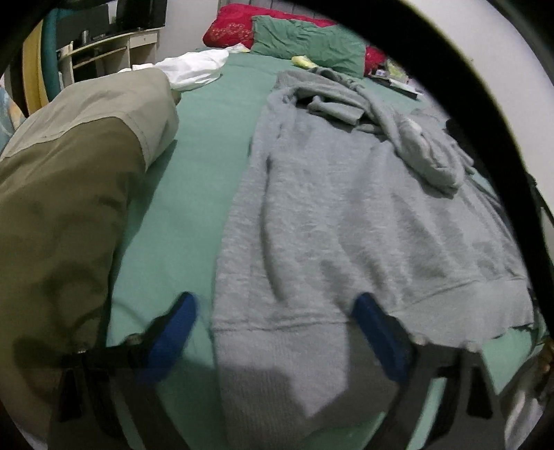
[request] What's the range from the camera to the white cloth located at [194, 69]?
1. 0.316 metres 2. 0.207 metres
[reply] 1
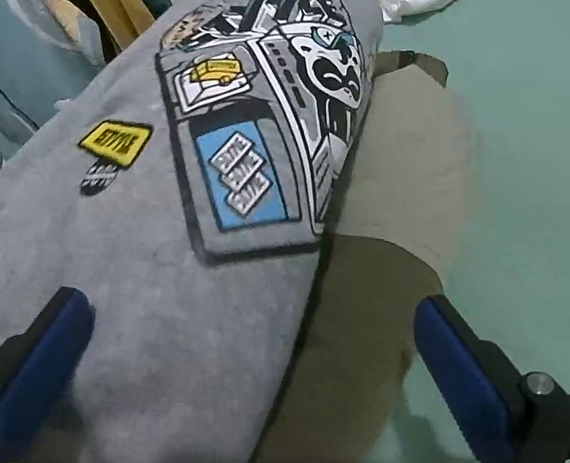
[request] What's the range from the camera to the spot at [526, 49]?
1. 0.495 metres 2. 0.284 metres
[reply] 2
